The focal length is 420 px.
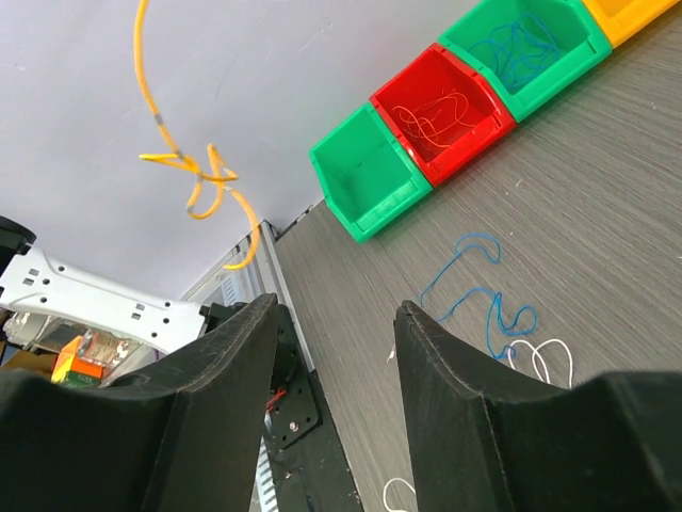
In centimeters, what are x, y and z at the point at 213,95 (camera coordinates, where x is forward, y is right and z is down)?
(61.7, -19.2, -23.8)

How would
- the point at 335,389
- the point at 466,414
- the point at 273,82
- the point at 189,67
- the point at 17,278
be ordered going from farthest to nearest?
1. the point at 273,82
2. the point at 189,67
3. the point at 335,389
4. the point at 17,278
5. the point at 466,414

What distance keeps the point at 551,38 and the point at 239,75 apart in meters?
0.43

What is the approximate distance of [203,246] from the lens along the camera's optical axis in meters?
0.78

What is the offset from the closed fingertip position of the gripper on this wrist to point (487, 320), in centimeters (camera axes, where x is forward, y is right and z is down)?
(27.3, 15.0, 4.8)

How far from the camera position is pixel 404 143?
0.51m

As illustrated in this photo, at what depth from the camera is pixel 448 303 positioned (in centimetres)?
46.0

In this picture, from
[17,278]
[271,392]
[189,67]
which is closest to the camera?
[17,278]

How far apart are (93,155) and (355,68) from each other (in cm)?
42.1

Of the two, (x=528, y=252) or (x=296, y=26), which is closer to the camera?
(x=528, y=252)

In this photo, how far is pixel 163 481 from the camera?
0.06m

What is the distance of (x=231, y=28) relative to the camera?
0.57 meters

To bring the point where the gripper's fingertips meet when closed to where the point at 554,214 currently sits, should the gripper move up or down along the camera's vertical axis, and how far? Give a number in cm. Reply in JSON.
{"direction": "up", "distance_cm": 6.0}

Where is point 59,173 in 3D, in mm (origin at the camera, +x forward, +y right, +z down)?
(622, -427, -124)

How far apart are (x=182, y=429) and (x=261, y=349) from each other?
0.06m

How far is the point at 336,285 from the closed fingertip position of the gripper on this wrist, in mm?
433

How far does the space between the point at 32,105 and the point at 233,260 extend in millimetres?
374

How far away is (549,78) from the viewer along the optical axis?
46.7 centimetres

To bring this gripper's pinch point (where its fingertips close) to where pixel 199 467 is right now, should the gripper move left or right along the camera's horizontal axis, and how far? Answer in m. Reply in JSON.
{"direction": "left", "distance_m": 0.021}

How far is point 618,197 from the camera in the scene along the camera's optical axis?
40.0 centimetres

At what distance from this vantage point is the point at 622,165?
16.22 inches

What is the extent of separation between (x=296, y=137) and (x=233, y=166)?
0.12 meters

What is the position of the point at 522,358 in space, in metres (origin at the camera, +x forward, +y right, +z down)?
(0.384, 0.167, 0.096)

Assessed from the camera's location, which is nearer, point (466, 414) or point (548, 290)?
point (466, 414)

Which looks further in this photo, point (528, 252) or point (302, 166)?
point (302, 166)

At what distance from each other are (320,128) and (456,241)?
0.33 meters

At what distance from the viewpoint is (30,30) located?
1.672ft
